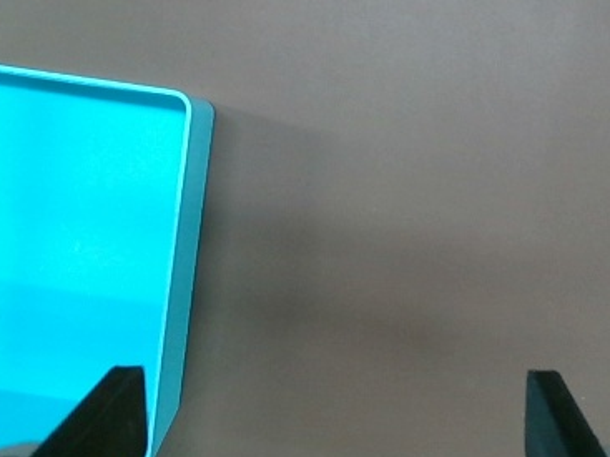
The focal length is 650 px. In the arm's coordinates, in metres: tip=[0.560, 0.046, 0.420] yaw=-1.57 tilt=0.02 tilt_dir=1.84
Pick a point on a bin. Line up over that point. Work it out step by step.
Bin: at (185, 283)
Going straight down, the gripper lands at: (379, 162)
Gap right in the image ≈ -0.174 m
Gap up in the image ≈ -0.099 m
Image right, in the arm's axes = (cos(yaw), sin(yaw)) = (cos(-1.57), sin(-1.57)) = (0.001, -1.000)
Image up, in the arm's axes = (-sin(yaw), cos(yaw)) = (1.000, 0.001)
Move = gap right × image right + gap up × image up = -0.174 × (0.001, -1.000) + (-0.099) × (1.000, 0.001) = (-0.099, 0.174) m
Goal = tip + move = (0.560, 0.046) + (-0.099, 0.174) = (0.461, 0.220) m
Distance to move = √((-0.099)² + 0.174²) = 0.200 m
Already lined up (within 0.02 m)? 0.200 ≥ 0.02, so no
